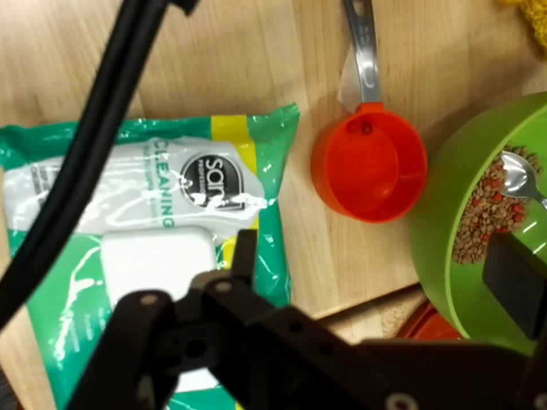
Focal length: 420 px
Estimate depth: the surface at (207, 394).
It's roughly 10.9 in from the lens.
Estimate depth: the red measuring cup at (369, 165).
It's roughly 11.8 in from the lens.
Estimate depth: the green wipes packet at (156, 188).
It's roughly 8.7 in from the lens.
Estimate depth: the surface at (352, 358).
It's roughly 3.2 in from the lens.
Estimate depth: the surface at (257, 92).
It's roughly 10.7 in from the lens.
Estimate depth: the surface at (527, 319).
It's roughly 5.0 in from the lens.
